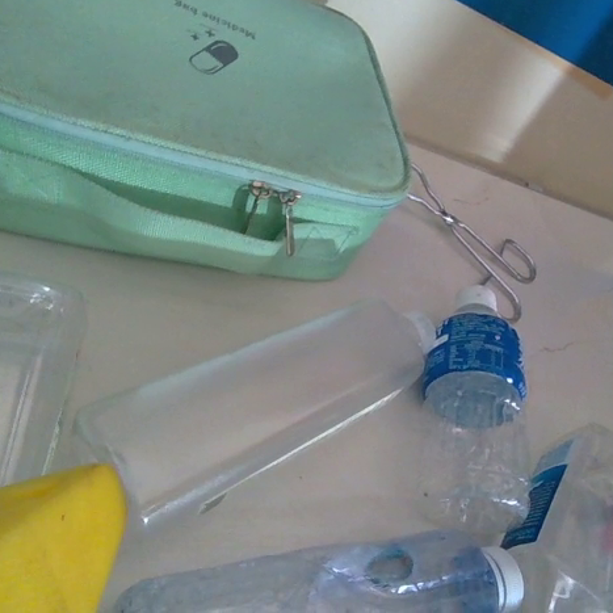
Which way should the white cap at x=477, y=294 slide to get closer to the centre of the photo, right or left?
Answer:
left
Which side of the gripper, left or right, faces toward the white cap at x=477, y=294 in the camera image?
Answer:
right
